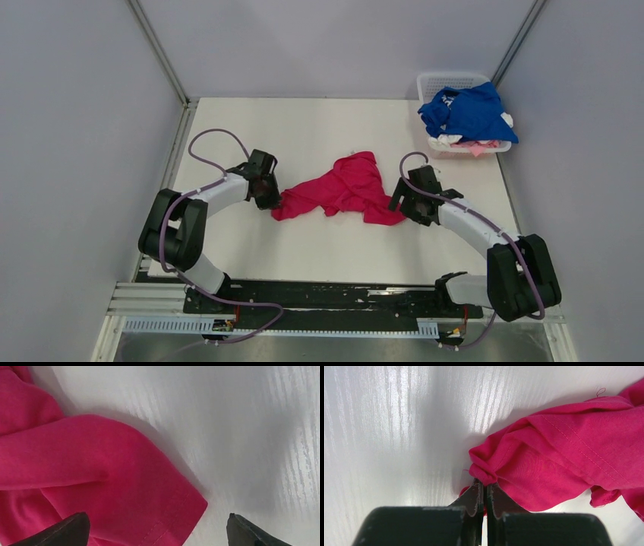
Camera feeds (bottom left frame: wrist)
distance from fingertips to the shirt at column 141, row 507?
1.2 cm
